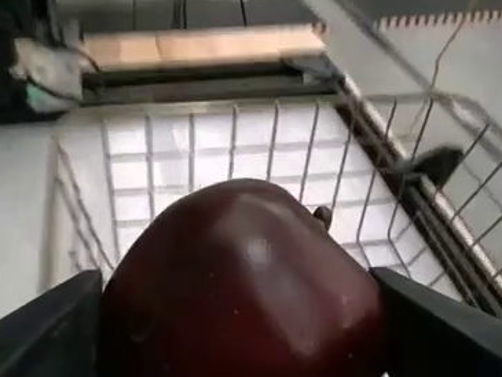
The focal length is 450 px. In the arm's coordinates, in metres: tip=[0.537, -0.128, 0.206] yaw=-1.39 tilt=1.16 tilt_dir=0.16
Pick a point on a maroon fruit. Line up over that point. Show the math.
Maroon fruit: at (237, 314)
Going straight down, the gripper lands at: (236, 289)
Offset right in the image ≈ -0.002 m
Offset up in the image ≈ -0.018 m
Image right, in the arm's axes = (cos(yaw), sin(yaw)) = (cos(-1.39), sin(-1.39)) = (0.180, -0.984)
Image up, in the arm's axes = (-sin(yaw), cos(yaw)) = (0.984, 0.180)
Move = offset right * image right + offset up * image up = -0.002 * (0.180, -0.984) + (-0.018) * (0.984, 0.180) = (-0.018, -0.001) m
Goal = tip + move = (0.537, -0.128) + (-0.018, -0.001) = (0.519, -0.129) m
Length of the move = sqrt((-0.018)^2 + (-0.001)^2) = 0.018 m
Lined up before moving (within 0.02 m)? 0.018 < 0.02, so yes
